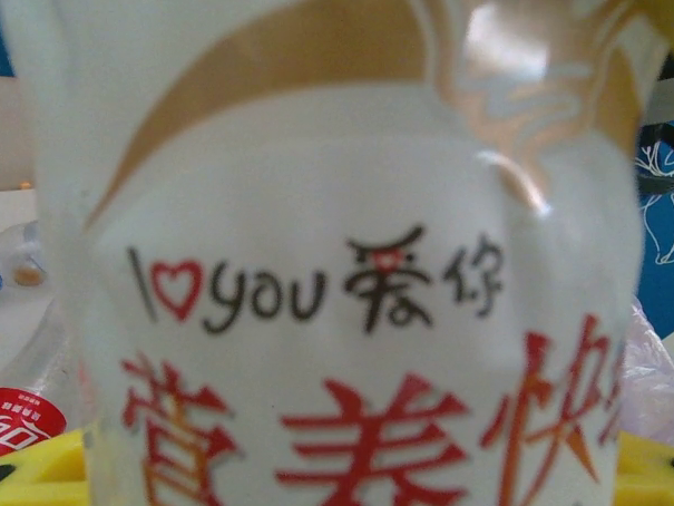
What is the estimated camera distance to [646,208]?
2.025ft

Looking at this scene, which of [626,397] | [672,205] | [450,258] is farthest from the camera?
[672,205]

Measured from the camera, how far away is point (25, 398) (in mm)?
295

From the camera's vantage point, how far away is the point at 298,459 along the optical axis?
4.9cm

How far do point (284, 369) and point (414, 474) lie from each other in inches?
0.77

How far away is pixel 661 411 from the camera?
8.26 inches

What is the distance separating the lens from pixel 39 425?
0.292 m

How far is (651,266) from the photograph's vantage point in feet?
2.052

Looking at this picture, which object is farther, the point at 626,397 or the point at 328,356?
the point at 626,397

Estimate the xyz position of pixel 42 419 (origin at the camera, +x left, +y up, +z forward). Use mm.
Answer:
(202, -114, 295)

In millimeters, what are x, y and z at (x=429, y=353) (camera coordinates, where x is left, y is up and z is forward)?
(-10, -11, 49)

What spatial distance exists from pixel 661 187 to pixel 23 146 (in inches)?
32.03

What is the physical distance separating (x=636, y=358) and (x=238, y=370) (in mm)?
270

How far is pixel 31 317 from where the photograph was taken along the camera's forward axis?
40.2 cm

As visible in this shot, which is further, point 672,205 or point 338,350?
point 672,205

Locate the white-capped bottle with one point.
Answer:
(332, 265)

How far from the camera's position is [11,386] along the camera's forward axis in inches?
11.80
